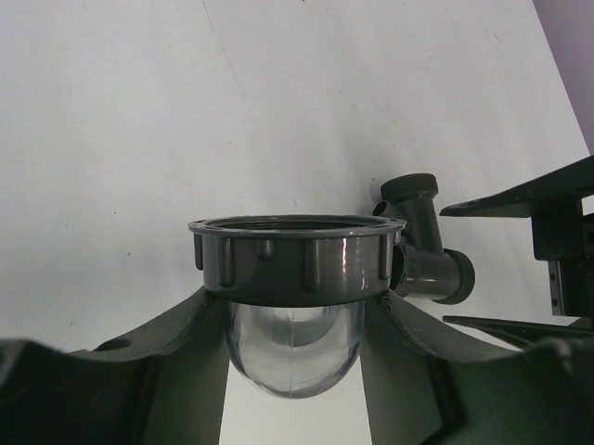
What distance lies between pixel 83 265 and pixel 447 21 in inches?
22.70

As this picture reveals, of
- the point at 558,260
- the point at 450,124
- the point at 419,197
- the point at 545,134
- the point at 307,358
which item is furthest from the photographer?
the point at 545,134

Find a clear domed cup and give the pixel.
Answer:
[294,356]

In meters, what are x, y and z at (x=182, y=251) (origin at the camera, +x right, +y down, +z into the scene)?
(-0.095, 0.021, 0.292)

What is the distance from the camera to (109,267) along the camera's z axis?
0.266 meters

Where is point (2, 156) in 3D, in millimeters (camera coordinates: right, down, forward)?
(-208, -49, 251)

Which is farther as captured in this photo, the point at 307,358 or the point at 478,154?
the point at 478,154

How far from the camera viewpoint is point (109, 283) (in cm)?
26.3

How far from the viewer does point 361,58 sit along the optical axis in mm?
437

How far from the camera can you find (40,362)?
4.0cm

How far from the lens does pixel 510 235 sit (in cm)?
49.1

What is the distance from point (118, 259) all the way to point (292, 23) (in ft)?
1.021

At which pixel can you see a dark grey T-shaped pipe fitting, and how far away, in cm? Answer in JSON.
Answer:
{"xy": [422, 248], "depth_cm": 35.8}

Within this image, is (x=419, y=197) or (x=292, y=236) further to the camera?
(x=419, y=197)

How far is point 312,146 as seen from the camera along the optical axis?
374 millimetres

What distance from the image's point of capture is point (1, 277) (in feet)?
0.774

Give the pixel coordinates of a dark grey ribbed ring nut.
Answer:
(297, 260)

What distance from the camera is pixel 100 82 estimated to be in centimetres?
29.4

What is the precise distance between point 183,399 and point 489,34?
69.9 centimetres

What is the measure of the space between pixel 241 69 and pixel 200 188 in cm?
13.4
